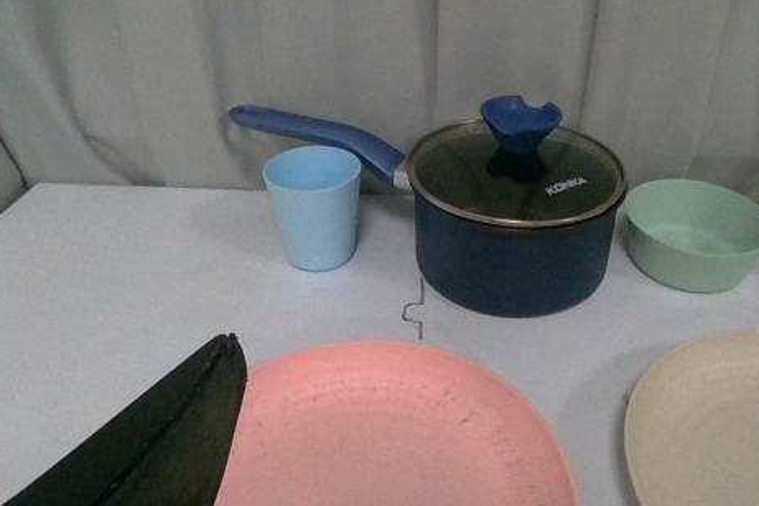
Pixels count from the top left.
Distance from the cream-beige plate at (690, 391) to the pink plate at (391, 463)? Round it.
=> About 0.20 m
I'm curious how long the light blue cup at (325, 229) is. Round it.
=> About 0.10 m
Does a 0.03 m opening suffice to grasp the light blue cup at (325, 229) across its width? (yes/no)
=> No
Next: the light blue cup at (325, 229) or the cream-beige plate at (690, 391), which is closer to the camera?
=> The cream-beige plate
